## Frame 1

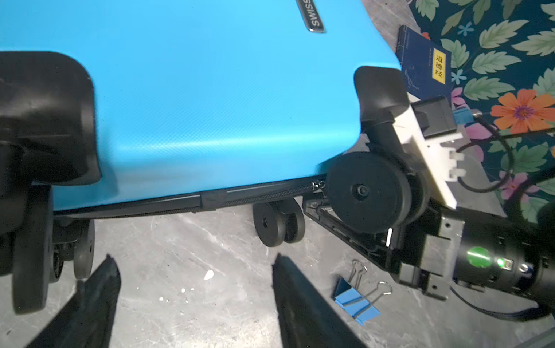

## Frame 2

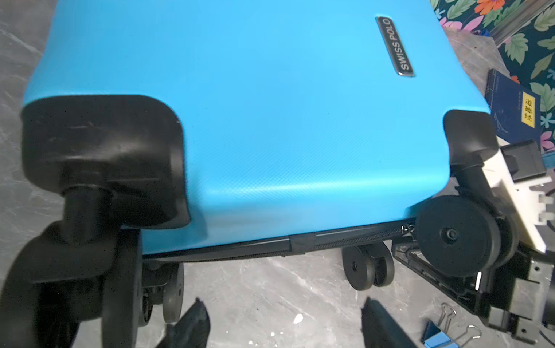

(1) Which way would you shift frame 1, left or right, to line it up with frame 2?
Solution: right
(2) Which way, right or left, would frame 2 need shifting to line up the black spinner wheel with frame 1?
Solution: left
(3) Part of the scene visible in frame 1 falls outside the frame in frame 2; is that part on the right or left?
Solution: right
